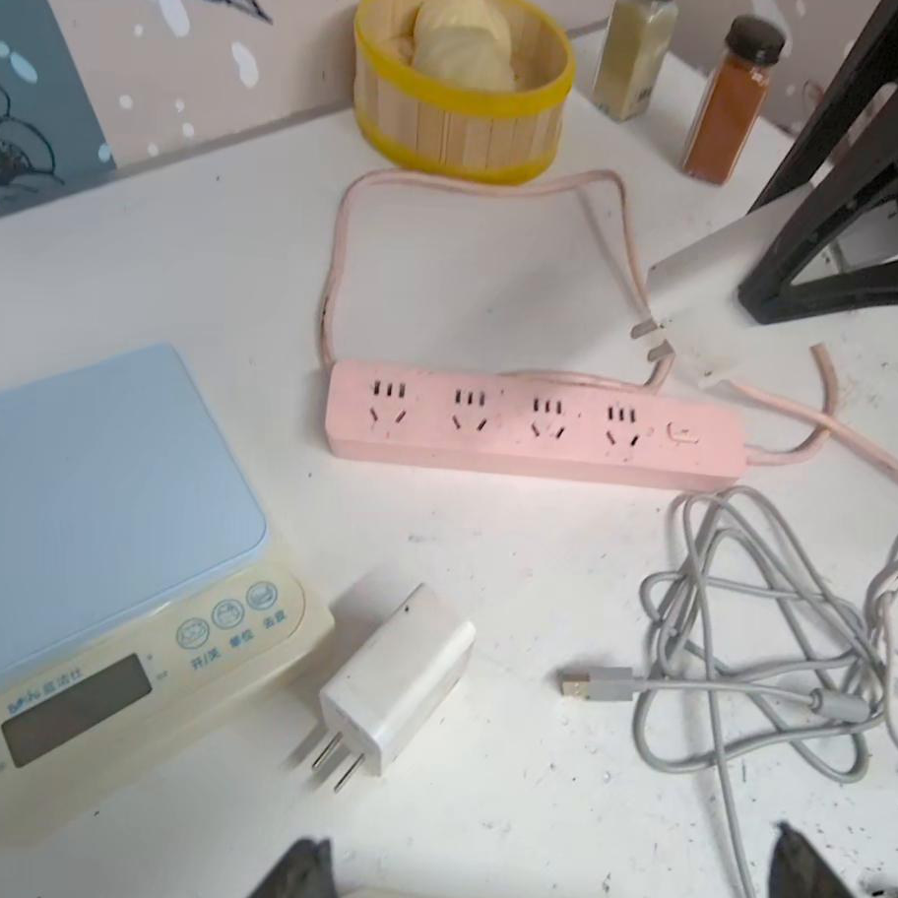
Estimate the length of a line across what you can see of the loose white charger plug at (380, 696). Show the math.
Real size ≈ 9.1 cm
Edge pixels: (318, 776), (452, 604)
Apparent size = √((452 − 318)² + (776 − 604)²) = 218 px
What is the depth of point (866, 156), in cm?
16.9
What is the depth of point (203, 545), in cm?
28.3
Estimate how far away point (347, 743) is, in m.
0.265
